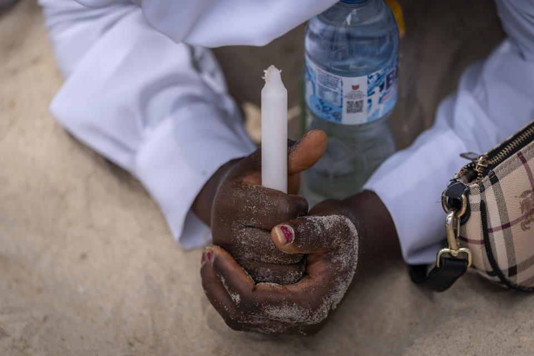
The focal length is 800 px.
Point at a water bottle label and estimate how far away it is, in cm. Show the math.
Location: (350, 93)
Edge pixels: (304, 93), (396, 94)
Size in the image = sqrt((396 - 304)^2 + (94 - 93)^2) = 92 px
Real size ≈ 8.6 cm
Depth = focal length * real size / size in the image = 800 * 8.6 / 92 = 74.8 cm
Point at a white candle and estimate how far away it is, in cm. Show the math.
Location: (275, 131)
Edge pixels: (273, 65), (275, 188)
Size in the image = sqrt((275 - 273)^2 + (188 - 65)^2) = 123 px
Real size ≈ 9.4 cm
Depth = focal length * real size / size in the image = 800 * 9.4 / 123 = 61.1 cm
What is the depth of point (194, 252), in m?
0.806
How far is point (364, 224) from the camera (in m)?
0.711
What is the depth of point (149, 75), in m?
0.814
